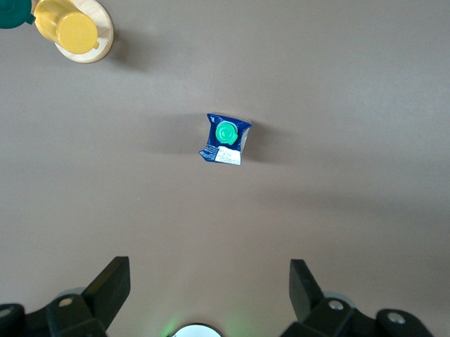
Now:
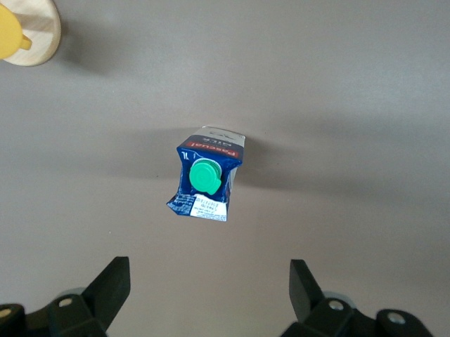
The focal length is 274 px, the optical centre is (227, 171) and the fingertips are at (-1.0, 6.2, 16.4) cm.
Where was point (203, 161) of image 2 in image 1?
[225, 123]
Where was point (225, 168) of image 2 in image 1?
[240, 128]
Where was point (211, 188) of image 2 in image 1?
[230, 140]
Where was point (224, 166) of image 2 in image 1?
[239, 127]
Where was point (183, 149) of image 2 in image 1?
[211, 115]
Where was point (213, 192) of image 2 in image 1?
[232, 143]
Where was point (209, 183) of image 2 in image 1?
[229, 137]
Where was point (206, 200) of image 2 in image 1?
[226, 150]
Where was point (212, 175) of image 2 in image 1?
[232, 132]
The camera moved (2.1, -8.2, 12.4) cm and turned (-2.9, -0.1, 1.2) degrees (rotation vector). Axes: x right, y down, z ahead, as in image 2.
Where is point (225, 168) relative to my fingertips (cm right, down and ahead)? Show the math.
Match in image 1: (240, 128)
Lens distortion: small
With the camera's turn undone = (240, 128) rotated by (2.9, 0.1, -1.2) degrees = (240, 113)
Shift in y = 113 − 168 = -55 px
Pixels from centre = 113 − 171 = -58 px
Depth = (focal length × move down − pixels from centre × move ahead) / shift = (274 × (-8.2) − (-58) × 12.4) / (-55) = (-2246.8 − (-719.2)) / (-55) = -1527.6 / (-55) = 27.8 cm
Right of the camera = (x − centre x) × depth / focal length = (225 − 227) × 27.8 / 274 = -0.2 cm
Down from the camera = (y − centre y) × depth / focal length = (168 − 171) × 27.8 / 274 = -0.3 cm
From the fingertips = (right, down, depth) − fingertips = (-0.2, -0.3, 27.8) − (-1.0, 6.2, 16.4) = (0.8, -6.5, 11.4) cm
Between the fingers? no
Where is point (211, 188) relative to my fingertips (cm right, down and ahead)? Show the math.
Match in image 1: (230, 140)
Lens distortion: small
With the camera's turn undone = (230, 140) rotated by (2.9, 0.1, -1.2) degrees = (230, 126)
Shift in y = 126 − 188 = -62 px
Pixels from centre = 126 − 171 = -45 px
Depth = (focal length × move down − pixels from centre × move ahead) / shift = (274 × (-8.2) − (-45) × 12.4) / (-62) = (-2246.8 − (-558)) / (-62) = -1688.8 / (-62) = 27.2 cm
Right of the camera = (x − centre x) × depth / focal length = (211 − 227) × 27.2 / 274 = -1.6 cm
Down from the camera = (y − centre y) × depth / focal length = (188 − 171) × 27.2 / 274 = 1.7 cm
From the fingertips = (right, down, depth) − fingertips = (-1.6, 1.7, 27.2) − (-1.0, 6.2, 16.4) = (-0.6, -4.5, 10.8) cm
Between the fingers? no
